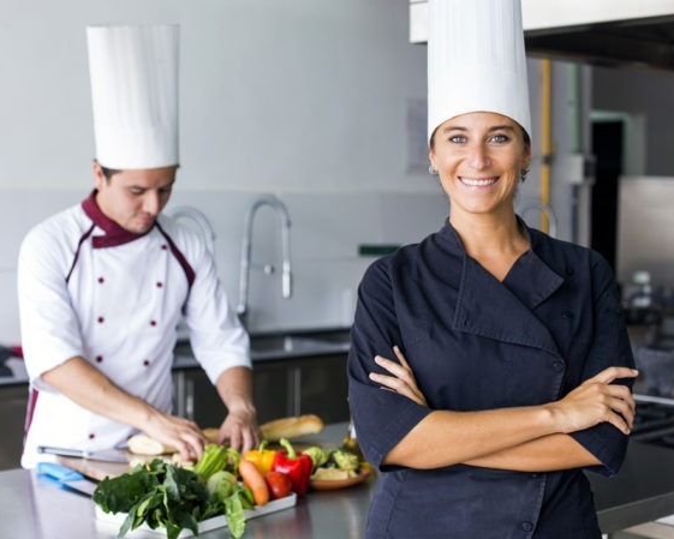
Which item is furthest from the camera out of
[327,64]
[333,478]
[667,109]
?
[667,109]

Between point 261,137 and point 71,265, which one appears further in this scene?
point 261,137

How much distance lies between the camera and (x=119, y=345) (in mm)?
2778

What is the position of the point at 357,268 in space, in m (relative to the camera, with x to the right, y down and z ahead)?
(0.09, -0.01, 5.07)

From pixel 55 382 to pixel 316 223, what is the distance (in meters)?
2.39

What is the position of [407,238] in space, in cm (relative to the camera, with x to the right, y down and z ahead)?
(31, -14, 525)

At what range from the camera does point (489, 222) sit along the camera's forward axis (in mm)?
1789

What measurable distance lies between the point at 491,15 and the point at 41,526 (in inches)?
45.0

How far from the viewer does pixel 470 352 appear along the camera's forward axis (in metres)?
1.70

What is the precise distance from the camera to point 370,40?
16.6ft

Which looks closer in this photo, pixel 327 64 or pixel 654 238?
pixel 327 64

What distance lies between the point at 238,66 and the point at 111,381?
7.26ft

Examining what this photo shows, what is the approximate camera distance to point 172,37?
2.88 m

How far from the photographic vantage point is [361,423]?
173 cm

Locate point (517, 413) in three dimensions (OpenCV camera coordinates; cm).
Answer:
(25, 20, 168)

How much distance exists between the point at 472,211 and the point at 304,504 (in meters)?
0.74

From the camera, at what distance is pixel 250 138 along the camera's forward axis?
4.68 meters

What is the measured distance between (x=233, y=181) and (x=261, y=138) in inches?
8.7

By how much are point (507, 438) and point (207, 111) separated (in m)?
3.08

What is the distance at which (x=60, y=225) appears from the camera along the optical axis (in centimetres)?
273

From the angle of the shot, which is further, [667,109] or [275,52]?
[667,109]

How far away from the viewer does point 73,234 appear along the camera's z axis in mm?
2743

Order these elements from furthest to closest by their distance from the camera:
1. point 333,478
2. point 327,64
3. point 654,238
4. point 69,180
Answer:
1. point 654,238
2. point 327,64
3. point 69,180
4. point 333,478
